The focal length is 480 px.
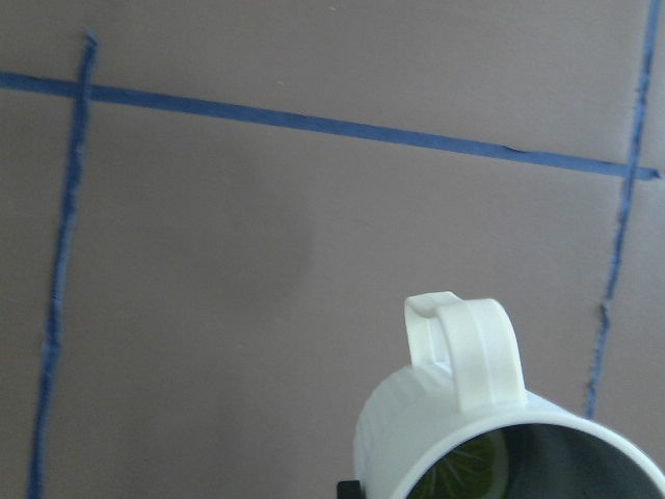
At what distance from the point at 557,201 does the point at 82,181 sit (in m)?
0.333

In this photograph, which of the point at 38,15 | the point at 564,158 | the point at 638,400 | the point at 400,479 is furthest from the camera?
the point at 638,400

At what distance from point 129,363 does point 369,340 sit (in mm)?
161

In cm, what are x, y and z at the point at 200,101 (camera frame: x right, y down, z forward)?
(-8.5, -9.6, 30.8)

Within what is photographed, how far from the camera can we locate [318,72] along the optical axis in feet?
1.059

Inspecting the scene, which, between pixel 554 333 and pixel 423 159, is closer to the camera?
pixel 423 159

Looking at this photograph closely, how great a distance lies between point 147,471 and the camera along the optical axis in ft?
1.045

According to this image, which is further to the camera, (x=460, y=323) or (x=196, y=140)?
(x=196, y=140)

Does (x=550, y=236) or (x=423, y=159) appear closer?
(x=423, y=159)

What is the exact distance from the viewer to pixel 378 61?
331 mm

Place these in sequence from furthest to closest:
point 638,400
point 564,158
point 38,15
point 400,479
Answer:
point 638,400 > point 564,158 > point 38,15 > point 400,479

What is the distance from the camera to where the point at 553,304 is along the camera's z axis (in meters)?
0.374

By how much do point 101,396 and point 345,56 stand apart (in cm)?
27.4

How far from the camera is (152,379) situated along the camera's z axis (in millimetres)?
315

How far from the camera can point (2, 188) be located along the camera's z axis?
28.8 centimetres

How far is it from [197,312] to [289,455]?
0.120 m

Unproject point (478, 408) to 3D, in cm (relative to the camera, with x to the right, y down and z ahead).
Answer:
(4.3, 4.6, 14.3)

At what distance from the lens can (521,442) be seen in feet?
0.606

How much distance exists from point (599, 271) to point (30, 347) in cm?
40.7

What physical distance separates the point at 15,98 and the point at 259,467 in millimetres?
281

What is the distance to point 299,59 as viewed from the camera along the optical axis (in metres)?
0.320

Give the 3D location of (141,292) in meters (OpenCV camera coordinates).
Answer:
(-0.122, 0.026, 0.309)

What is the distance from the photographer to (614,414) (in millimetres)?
395
